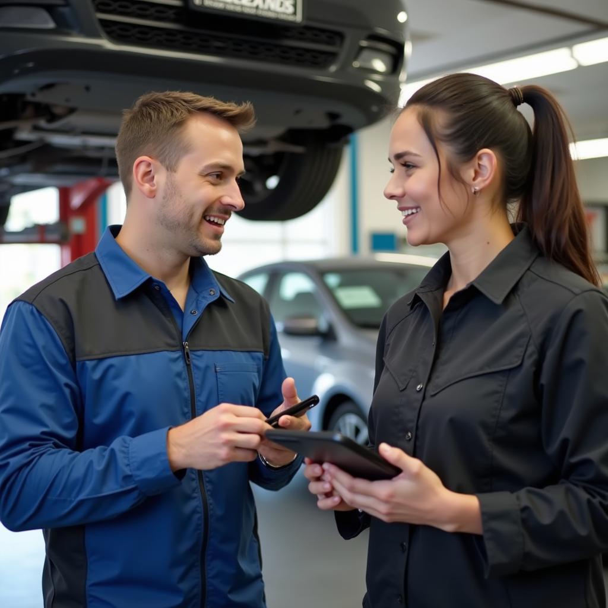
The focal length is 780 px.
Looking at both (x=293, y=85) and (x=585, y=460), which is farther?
(x=293, y=85)

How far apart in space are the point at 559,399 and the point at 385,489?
0.29 metres

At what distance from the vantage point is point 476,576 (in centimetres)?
120

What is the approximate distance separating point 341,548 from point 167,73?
1.94m

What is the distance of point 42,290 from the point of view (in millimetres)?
1401

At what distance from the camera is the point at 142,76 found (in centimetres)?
247

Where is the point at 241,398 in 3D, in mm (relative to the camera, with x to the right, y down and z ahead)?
(-121, 184, 1524)

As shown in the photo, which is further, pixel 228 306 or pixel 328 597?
pixel 328 597

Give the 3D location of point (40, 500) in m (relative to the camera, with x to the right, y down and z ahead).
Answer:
(-0.43, 0.32, 1.27)

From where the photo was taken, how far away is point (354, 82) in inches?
112

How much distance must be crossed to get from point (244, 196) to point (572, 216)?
2587mm

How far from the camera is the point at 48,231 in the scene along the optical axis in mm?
4176

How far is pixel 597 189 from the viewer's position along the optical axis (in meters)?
15.0

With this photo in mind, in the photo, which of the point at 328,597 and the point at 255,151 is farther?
the point at 255,151

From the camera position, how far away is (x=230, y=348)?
1528 mm

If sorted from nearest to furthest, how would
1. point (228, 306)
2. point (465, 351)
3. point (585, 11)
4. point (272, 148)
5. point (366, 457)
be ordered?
point (366, 457)
point (465, 351)
point (228, 306)
point (272, 148)
point (585, 11)

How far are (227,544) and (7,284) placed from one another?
8.32 meters

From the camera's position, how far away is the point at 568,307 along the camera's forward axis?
1.16m

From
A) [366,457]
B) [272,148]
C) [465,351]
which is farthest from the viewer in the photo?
[272,148]

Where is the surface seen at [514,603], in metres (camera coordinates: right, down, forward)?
(0.32, 0.45, 1.18)

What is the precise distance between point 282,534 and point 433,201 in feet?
7.72

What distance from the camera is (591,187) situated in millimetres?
14891

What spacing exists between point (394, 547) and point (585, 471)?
1.16ft
